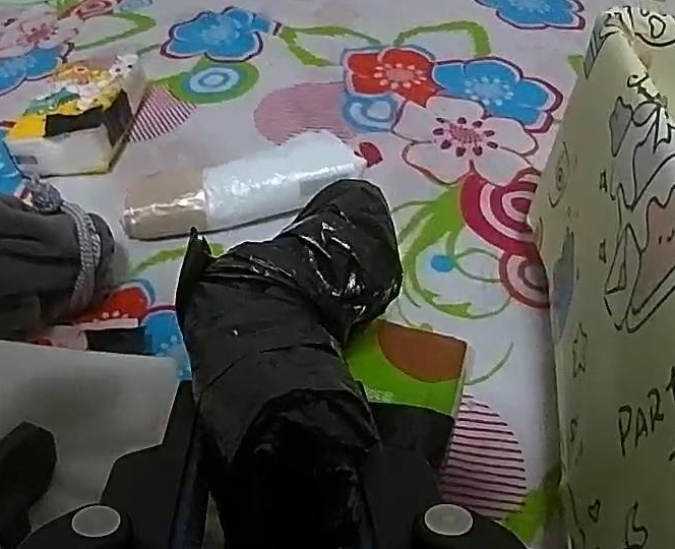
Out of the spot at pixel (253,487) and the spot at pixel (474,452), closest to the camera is the spot at pixel (253,487).
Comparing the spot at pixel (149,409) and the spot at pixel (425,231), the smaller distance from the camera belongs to the spot at pixel (149,409).
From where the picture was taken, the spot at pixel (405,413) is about 15.5 cm away.
